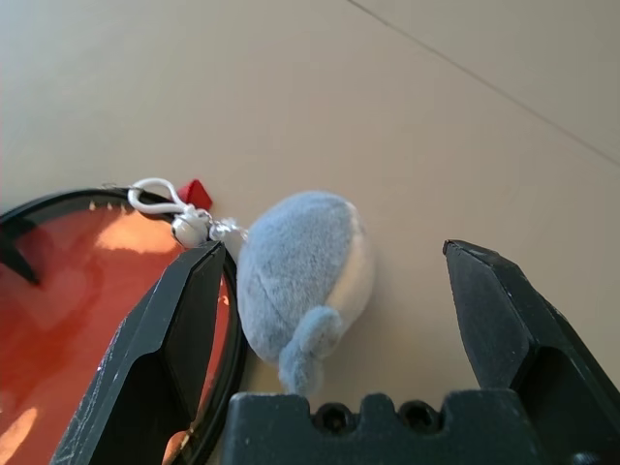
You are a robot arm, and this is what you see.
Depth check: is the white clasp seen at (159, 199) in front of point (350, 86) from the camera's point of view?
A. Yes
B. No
A

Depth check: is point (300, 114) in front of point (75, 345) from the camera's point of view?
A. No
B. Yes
A

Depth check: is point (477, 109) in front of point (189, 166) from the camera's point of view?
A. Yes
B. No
B

